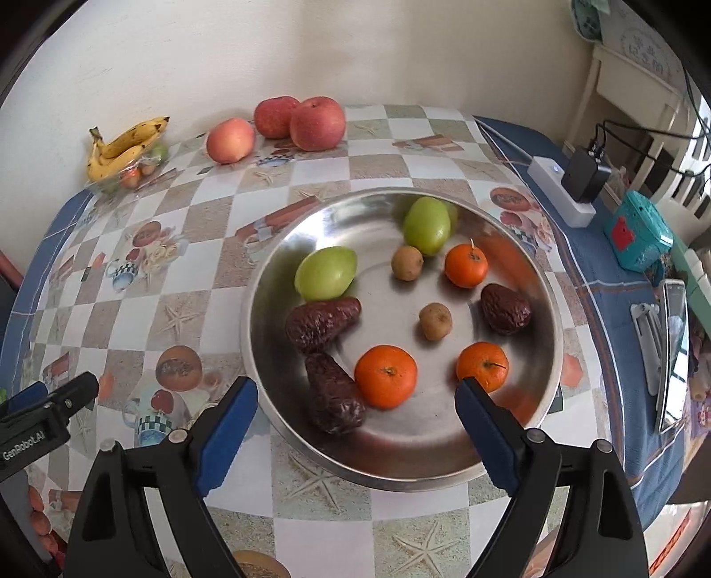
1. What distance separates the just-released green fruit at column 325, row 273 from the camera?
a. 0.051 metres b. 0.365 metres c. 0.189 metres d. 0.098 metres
c. 0.189 metres
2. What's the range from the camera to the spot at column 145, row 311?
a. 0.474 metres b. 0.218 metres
b. 0.218 metres
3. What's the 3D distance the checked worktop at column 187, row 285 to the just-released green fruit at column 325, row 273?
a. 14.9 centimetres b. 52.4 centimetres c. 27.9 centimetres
a. 14.9 centimetres
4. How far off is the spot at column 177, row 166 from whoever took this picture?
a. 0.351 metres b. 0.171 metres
a. 0.351 metres
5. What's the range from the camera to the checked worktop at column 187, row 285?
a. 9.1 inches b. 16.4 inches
a. 9.1 inches
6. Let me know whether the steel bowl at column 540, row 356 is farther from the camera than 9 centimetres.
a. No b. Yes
b. Yes
